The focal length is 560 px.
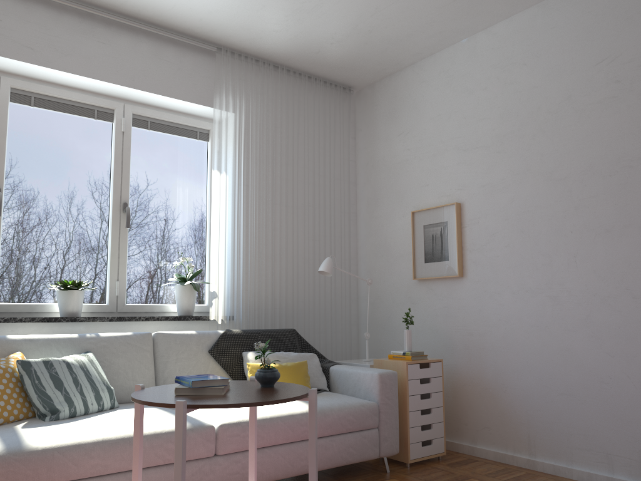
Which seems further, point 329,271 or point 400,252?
point 400,252

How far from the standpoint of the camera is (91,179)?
3732 mm

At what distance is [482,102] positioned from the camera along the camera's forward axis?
3848 mm

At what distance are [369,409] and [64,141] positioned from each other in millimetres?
2594

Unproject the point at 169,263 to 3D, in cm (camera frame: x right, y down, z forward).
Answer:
(-109, 9, 401)

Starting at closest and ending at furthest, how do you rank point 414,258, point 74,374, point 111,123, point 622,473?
1. point 74,374
2. point 622,473
3. point 111,123
4. point 414,258

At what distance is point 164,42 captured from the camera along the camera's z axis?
3.88 meters

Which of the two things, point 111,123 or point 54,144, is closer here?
point 54,144

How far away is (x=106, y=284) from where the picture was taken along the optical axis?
3727 mm

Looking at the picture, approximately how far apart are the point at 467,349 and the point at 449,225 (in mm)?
879

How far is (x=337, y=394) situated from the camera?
11.1ft

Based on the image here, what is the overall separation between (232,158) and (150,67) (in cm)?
82

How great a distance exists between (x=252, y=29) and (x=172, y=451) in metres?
2.80

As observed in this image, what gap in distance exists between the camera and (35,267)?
347 centimetres

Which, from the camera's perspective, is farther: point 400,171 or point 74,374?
point 400,171

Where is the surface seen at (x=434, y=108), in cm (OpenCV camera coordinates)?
(86, -107, 419)

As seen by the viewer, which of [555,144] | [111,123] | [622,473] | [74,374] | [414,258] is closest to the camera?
[74,374]

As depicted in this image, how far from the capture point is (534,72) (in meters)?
3.54

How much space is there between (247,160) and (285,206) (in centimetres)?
45

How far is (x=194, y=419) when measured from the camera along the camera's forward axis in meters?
2.66

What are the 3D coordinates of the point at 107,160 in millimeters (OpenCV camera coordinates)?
(-1460, -615, 3813)

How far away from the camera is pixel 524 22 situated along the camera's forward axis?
3625 mm

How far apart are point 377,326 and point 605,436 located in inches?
74.3
